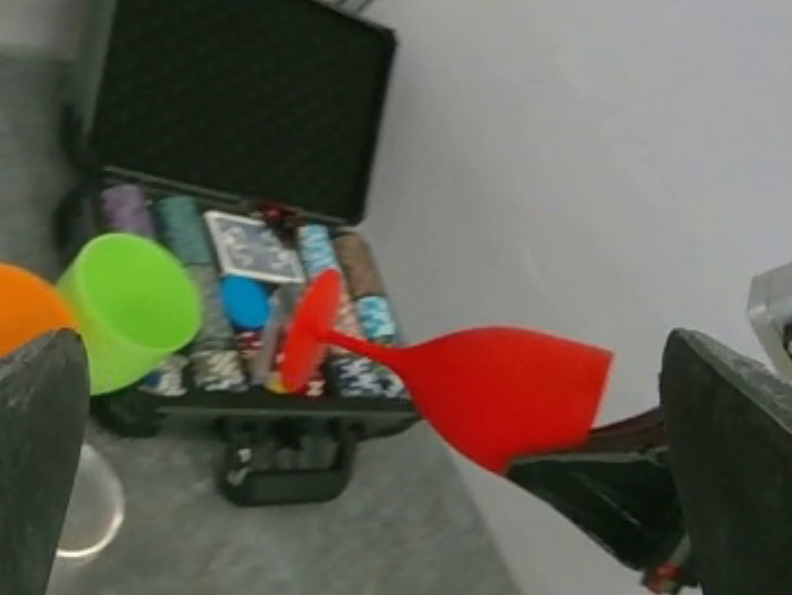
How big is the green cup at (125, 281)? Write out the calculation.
Actual size ≈ 8.9 cm
Edges: (110, 234), (153, 369)
Size in the image = √((153 - 110)² + (369 - 234)²) = 142 px
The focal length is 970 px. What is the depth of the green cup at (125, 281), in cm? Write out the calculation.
Distance = focal length × actual size / size in the image = 970 × 8.9 / 142 = 60.8 cm
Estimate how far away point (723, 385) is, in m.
0.122
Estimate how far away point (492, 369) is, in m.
0.499
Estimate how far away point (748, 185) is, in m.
0.846
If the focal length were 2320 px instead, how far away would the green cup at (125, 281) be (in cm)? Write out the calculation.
Distance = focal length × actual size / size in the image = 2320 × 8.9 / 142 = 145.4 cm
